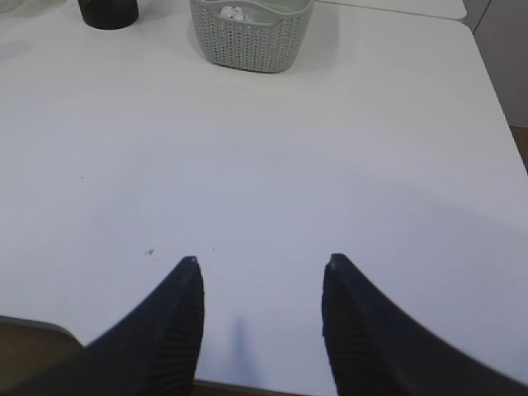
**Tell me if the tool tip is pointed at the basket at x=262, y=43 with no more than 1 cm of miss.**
No.

